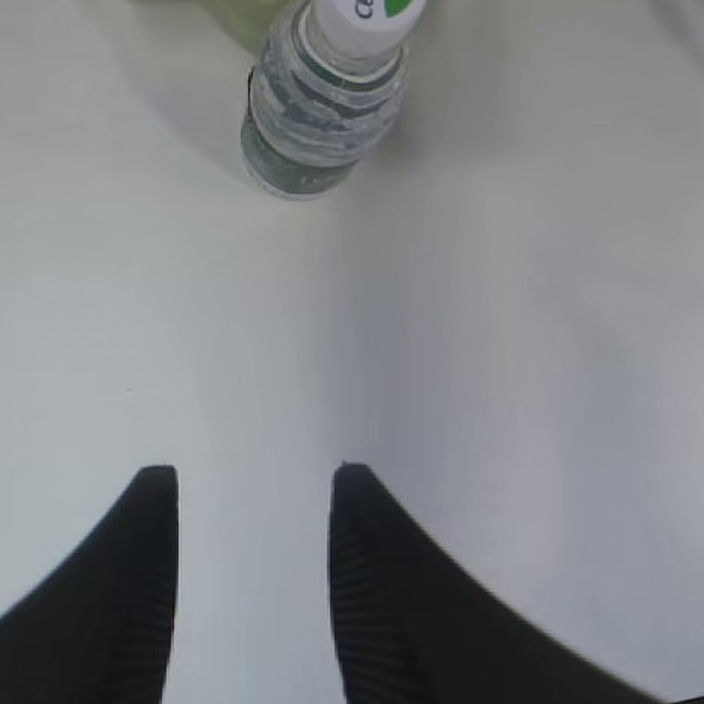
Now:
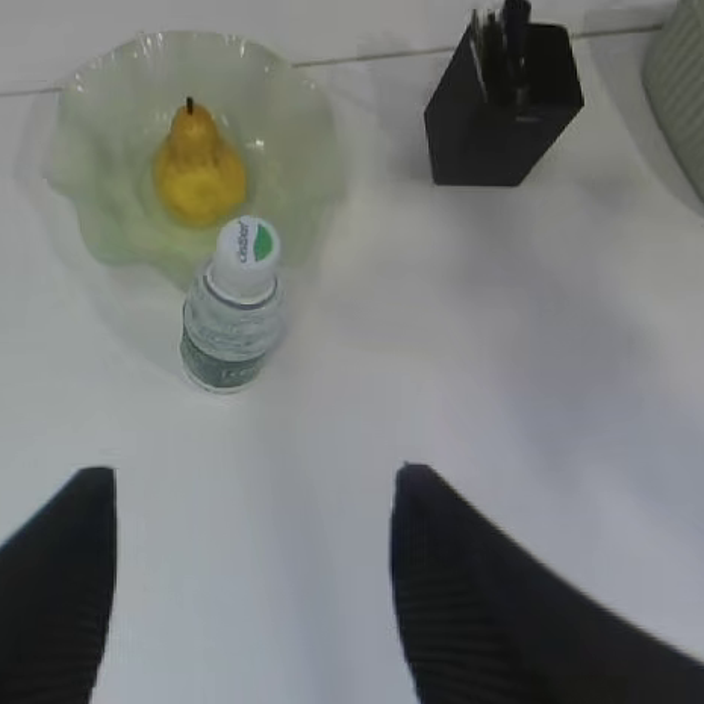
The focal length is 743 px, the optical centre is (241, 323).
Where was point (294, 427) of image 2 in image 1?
[388, 246]
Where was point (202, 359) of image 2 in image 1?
[275, 160]
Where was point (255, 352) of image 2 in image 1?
[352, 155]
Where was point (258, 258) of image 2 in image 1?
[390, 11]
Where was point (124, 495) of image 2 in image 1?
[165, 327]
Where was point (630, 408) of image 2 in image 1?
out of view
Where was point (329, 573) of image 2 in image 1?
[418, 431]
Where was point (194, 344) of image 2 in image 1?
[265, 139]
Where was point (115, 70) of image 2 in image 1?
out of view
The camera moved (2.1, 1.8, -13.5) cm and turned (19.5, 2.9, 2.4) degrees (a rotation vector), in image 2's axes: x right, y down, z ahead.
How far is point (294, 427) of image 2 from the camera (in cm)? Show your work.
Same point in image 1: (388, 246)
Lens distortion: small
With the camera's turn undone = (388, 246) rotated by (-19.5, -2.9, -2.4) degrees = (354, 497)
Shift in y = 497 − 427 = 70 px
Pixels from centre = 497 − 323 = 174 px
Depth = (focal length × move down − pixels from centre × move ahead) / shift = (743 × 1.8 − 174 × (-13.5)) / 70 = (1337.4 − (-2349)) / 70 = 3686.4 / 70 = 52.7 cm
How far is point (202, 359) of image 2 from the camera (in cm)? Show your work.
Same point in image 1: (275, 160)
Lens distortion: small
With the camera's turn undone = (275, 160) rotated by (-19.5, -2.9, -2.4) degrees = (235, 415)
Shift in y = 415 − 359 = 56 px
Pixels from centre = 415 − 323 = 92 px
Depth = (focal length × move down − pixels from centre × move ahead) / shift = (743 × 1.8 − 92 × (-13.5)) / 56 = (1337.4 − (-1242)) / 56 = 2579.4 / 56 = 46.1 cm
